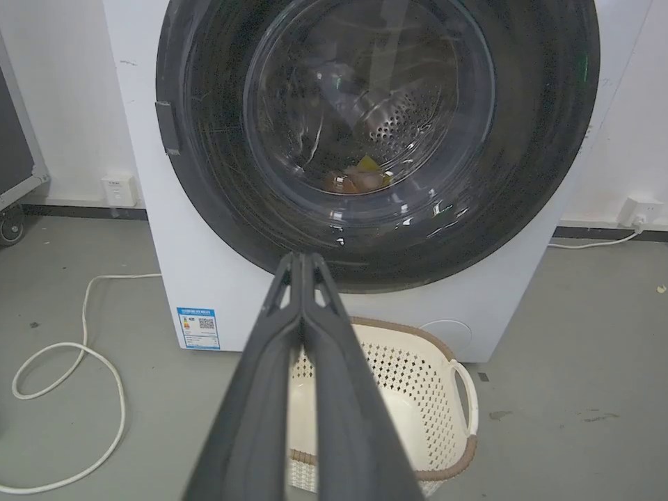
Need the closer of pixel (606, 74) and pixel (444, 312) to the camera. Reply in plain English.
Weighing pixel (606, 74) against pixel (444, 312) for camera distance, the nearer is pixel (606, 74).

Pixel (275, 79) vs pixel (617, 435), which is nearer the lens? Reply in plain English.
Pixel (275, 79) and pixel (617, 435) differ in depth, and the closer of them is pixel (275, 79).

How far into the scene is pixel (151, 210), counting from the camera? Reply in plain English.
Measured from the camera, pixel (151, 210) is 488 millimeters away.

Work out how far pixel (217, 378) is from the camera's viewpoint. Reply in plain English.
Seen from the camera, pixel (217, 378) lies at a depth of 653 millimeters.

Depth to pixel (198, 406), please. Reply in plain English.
From the viewpoint of this photo, pixel (198, 406) is 603 millimeters away.

